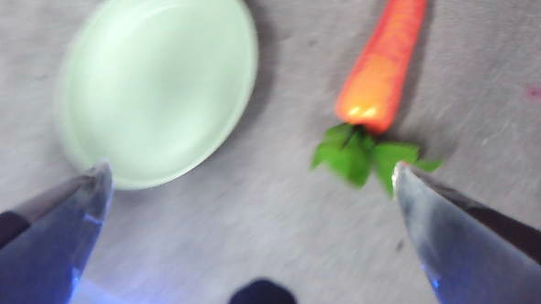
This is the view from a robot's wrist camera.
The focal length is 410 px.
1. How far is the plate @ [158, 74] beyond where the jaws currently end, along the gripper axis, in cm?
That'd be 25.4 centimetres.
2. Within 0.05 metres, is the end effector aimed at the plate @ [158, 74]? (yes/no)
No
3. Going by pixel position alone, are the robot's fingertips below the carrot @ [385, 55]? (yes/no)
Yes.
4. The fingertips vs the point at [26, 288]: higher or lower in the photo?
In the photo, the fingertips appear higher than the point at [26, 288].
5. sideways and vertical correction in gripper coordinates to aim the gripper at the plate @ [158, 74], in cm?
The sideways and vertical offset from the gripper's axis to the plate @ [158, 74] is 9.2 centimetres to the left and 5.0 centimetres down.
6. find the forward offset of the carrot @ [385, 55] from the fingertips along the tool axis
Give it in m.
Around 0.161 metres forward.
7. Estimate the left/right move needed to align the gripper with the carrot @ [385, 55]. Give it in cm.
9.0 centimetres to the right to line up with the carrot @ [385, 55].
